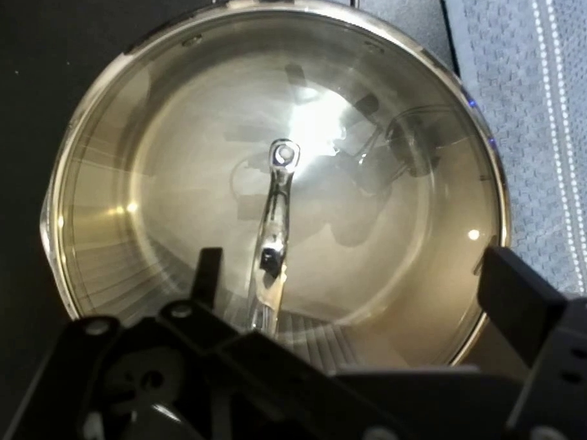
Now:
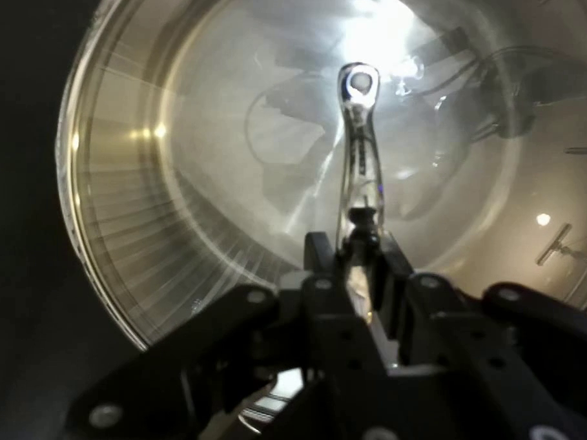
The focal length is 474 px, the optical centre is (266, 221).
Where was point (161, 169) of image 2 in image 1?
[137, 240]
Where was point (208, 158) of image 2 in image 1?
[175, 225]
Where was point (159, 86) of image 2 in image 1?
[127, 170]
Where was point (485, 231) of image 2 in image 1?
[417, 257]
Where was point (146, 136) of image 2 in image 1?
[120, 213]
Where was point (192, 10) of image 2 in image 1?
[144, 110]
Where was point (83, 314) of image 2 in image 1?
hidden
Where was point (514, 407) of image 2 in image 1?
on the gripper
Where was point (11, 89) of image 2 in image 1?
[7, 189]
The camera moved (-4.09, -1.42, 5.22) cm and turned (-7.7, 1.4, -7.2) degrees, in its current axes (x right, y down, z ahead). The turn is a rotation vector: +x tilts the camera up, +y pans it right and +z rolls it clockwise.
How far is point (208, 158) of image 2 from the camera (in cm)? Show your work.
In image 1: (175, 225)
Lens distortion: small
Without the rotation = (175, 225) rotated by (7.7, -1.4, 7.2) degrees = (166, 149)
Shift in x = 166 - 208 = -42 px
Pixels from centre = 166 - 266 = -100 px
Depth = (focal length × move right - pixels from centre × move ahead) / shift = (474 × (-4.09) - (-100) × 5.22) / (-42) = (-1938.66 - (-522)) / (-42) = -1416.66 / (-42) = 33.7 cm
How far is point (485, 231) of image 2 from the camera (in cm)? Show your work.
In image 1: (417, 257)
Lens distortion: small
Without the rotation = (417, 257) rotated by (7.7, -1.4, 7.2) degrees = (402, 211)
Shift in x = 402 - 485 = -83 px
Pixels from centre = 402 - 266 = 136 px
Depth = (focal length × move right - pixels from centre × move ahead) / shift = (474 × (-4.09) - 136 × 5.22) / (-83) = (-1938.66 - 709.92) / (-83) = -2648.58 / (-83) = 31.9 cm
